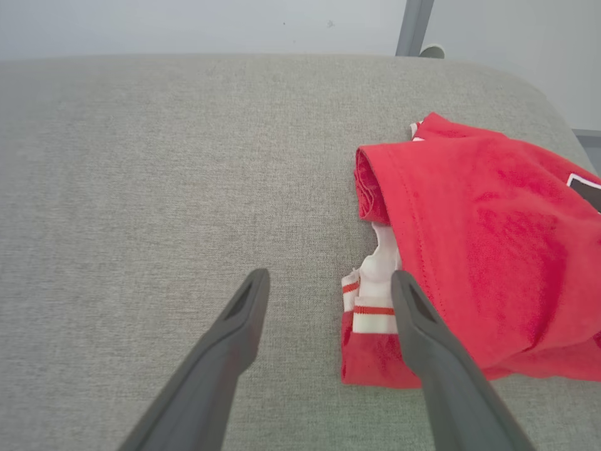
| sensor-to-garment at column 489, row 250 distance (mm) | 155 |
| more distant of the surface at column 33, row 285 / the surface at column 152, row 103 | surface at column 152, row 103 |
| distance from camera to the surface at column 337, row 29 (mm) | 438 |
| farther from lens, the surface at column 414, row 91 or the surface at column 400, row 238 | surface at column 414, row 91 |
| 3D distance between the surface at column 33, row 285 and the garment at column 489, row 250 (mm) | 252 |
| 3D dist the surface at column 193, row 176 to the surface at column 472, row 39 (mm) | 552 |
